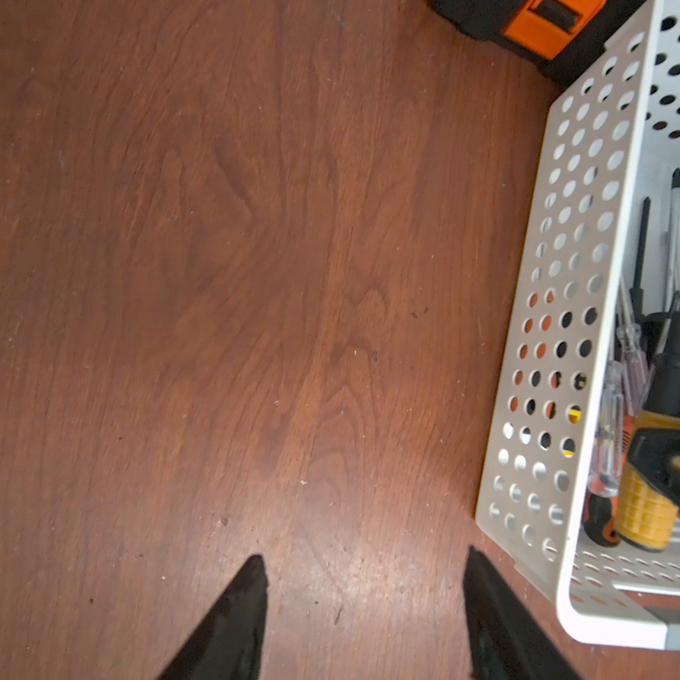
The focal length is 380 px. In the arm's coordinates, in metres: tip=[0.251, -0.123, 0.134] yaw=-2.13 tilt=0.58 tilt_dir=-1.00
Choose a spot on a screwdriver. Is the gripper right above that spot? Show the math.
Screwdriver: pixel (644, 508)
Spot straight below the gripper: (304, 458)
Offset right in the picture ≈ 0.160 m
Offset up in the picture ≈ -0.019 m
Picture right, in the arm's axes = (cos(yaw), sin(yaw)) = (cos(-2.13), sin(-2.13)) = (-0.531, -0.848)
Picture up, in the arm's axes = (-sin(yaw), cos(yaw)) = (0.848, -0.531)
Move = offset right × picture right + offset up × picture up = 0.160 × (-0.531, -0.848) + (-0.019) × (0.848, -0.531) = (-0.101, -0.126) m
New position = tip + move = (0.251, -0.123) + (-0.101, -0.126) = (0.150, -0.249) m
Distance to move = √((-0.101)² + (-0.126)²) = 0.161 m
Lined up (within 0.02 m)? 0.161 ≥ 0.02, so no
